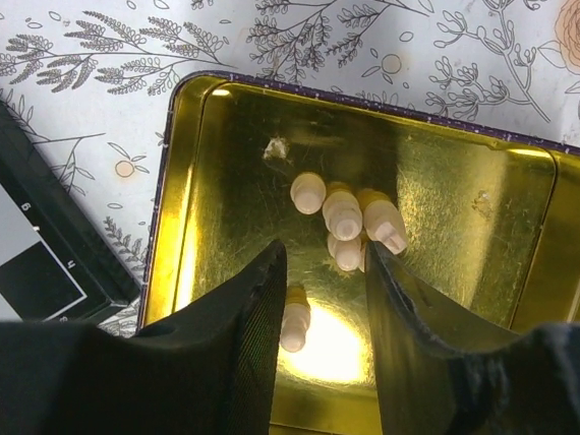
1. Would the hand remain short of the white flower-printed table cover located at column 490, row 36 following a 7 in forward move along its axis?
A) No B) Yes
A) No
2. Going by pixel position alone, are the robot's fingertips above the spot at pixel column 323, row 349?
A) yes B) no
A) yes
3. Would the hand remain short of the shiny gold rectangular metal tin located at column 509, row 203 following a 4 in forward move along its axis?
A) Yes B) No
B) No
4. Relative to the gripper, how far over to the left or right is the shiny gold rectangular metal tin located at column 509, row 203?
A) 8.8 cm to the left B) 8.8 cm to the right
B) 8.8 cm to the right
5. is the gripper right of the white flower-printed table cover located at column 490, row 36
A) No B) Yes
A) No
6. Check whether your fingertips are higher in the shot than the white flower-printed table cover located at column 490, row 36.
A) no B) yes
A) no
